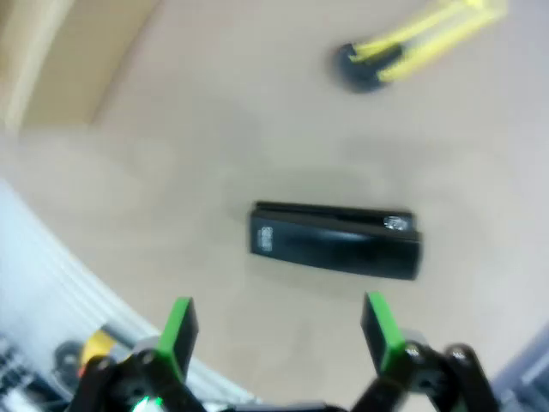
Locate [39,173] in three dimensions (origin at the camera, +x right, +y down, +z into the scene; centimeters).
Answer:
(-25.0, -4.1, 26.2)

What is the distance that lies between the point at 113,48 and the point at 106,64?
15 mm

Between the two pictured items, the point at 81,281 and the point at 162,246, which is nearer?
the point at 162,246

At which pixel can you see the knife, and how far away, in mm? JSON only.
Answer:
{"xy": [411, 45], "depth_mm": 182}

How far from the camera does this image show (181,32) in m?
0.207

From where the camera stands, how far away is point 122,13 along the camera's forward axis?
7.02 inches

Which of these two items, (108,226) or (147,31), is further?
(108,226)

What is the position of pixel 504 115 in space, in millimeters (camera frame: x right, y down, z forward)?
(179, -75, 187)

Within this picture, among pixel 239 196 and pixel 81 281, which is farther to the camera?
pixel 81 281

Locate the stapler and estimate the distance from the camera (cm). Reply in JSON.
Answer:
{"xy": [334, 241], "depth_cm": 18.8}

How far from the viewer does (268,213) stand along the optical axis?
0.209m

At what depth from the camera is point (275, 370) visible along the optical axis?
27.6cm

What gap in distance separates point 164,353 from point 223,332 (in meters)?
0.178

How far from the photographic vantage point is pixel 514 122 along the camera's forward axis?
7.33 inches

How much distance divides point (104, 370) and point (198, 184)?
168mm

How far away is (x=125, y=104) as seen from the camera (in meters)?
0.229

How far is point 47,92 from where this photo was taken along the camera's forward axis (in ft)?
0.541

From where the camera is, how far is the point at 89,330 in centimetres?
48.4

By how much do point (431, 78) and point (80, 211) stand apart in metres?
0.328
